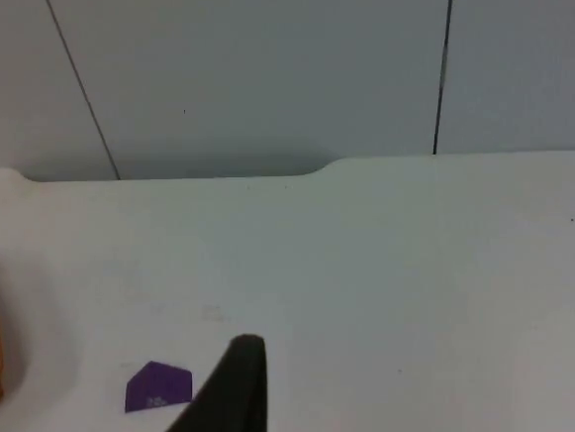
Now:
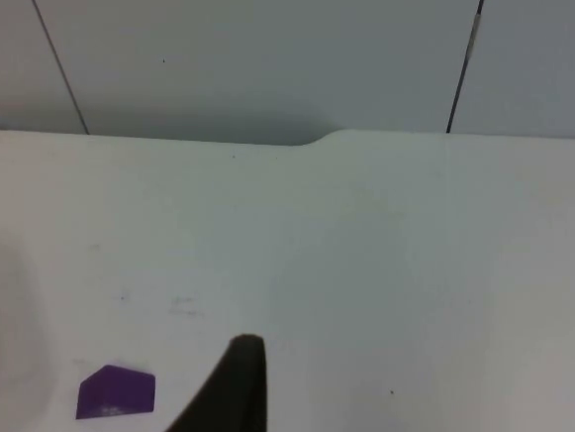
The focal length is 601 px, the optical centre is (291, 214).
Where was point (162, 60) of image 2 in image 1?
[182, 109]
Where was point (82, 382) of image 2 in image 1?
[129, 380]
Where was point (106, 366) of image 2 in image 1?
[150, 362]
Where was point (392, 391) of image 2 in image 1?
[399, 370]
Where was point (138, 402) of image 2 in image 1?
[179, 394]
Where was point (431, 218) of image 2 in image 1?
[424, 225]
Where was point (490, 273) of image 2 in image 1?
[479, 267]
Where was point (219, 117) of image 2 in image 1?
[233, 156]
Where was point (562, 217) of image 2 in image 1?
[540, 216]
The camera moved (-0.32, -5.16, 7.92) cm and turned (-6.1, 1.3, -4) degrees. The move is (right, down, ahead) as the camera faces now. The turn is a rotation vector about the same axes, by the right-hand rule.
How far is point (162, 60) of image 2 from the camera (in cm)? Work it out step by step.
In image 1: (182, 109)
Lens distortion: small
Without the rotation = (182, 109) rotated by (6.1, -1.3, 4) degrees = (175, 33)
Parallax in y = 33 - 60 = -27 px
Pixels from centre = 33 - 214 = -181 px
Depth = (focal length * move down - pixels from centre * move ahead) / parallax = (601 * (-5.16) - (-181) * 7.92) / (-27) = (-3101.16 - (-1433.52)) / (-27) = -1667.64 / (-27) = 61.8 cm
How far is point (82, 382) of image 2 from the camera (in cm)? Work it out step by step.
In image 1: (129, 380)
Lens distortion: small
Without the rotation = (129, 380) rotated by (6.1, -1.3, 4) degrees = (109, 302)
Parallax in y = 302 - 382 = -80 px
Pixels from centre = 302 - 214 = 88 px
Depth = (focal length * move down - pixels from centre * move ahead) / parallax = (601 * (-5.16) - 88 * 7.92) / (-80) = (-3101.16 - 696.96) / (-80) = -3798.12 / (-80) = 47.5 cm
